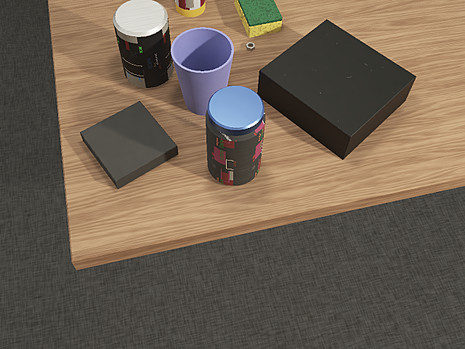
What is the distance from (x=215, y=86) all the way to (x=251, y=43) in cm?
16.5

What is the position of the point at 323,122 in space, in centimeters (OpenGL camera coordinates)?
(12.1, 6.9, -70.2)

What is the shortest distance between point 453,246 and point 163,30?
119.7cm

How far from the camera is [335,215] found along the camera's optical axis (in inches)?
63.09

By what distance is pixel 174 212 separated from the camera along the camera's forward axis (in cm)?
67.7

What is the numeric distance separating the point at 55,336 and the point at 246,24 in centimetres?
99.9

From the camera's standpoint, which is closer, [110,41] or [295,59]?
[295,59]

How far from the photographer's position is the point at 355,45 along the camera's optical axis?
76.6 cm

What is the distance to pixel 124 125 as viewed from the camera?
72.3cm

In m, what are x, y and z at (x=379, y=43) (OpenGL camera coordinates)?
(0.236, 0.209, -0.845)

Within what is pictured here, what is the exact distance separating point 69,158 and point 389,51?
0.52 meters

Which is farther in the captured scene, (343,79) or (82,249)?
(343,79)

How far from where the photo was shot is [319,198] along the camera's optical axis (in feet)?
2.27

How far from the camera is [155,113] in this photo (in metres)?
0.76

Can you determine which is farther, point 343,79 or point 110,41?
point 110,41

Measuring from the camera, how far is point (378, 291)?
1.48 meters

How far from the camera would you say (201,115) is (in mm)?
760
